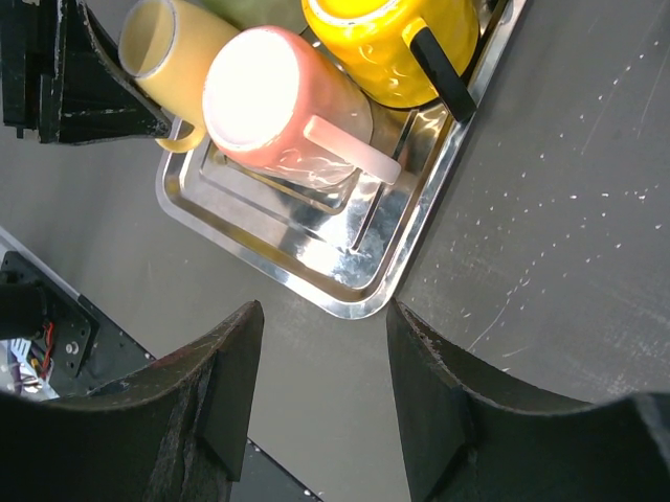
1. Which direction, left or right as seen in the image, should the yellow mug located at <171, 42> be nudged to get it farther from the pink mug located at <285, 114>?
left
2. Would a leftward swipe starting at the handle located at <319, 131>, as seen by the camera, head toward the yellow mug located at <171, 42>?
yes
